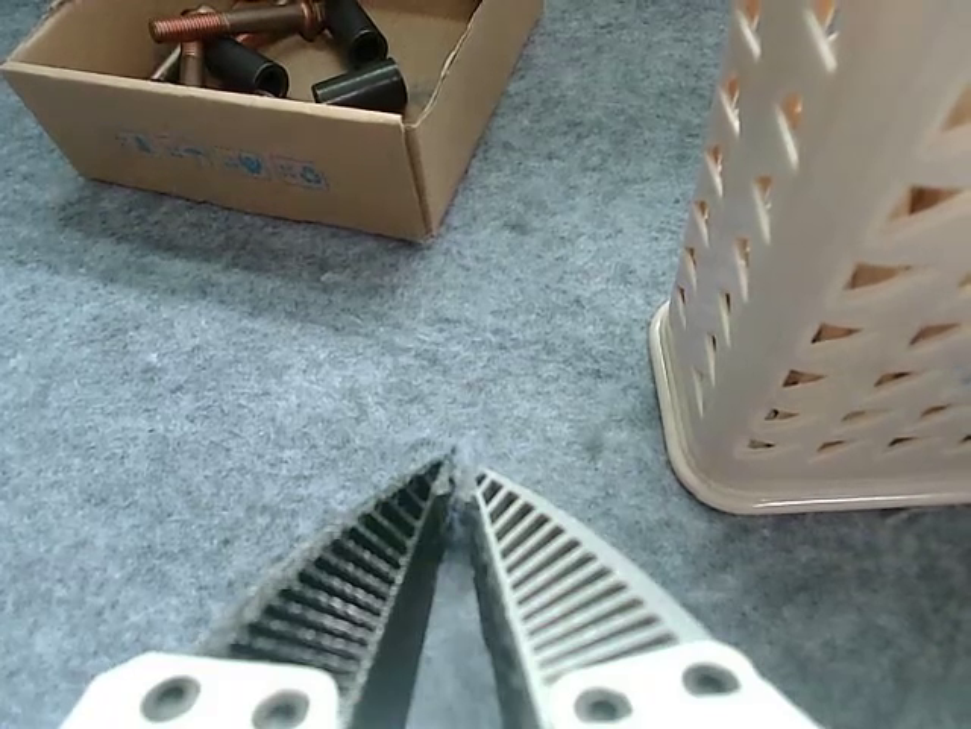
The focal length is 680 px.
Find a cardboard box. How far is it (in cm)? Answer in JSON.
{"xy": [275, 151], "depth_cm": 22.1}
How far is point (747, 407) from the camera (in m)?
0.146
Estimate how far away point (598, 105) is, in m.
0.273
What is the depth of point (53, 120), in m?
0.245
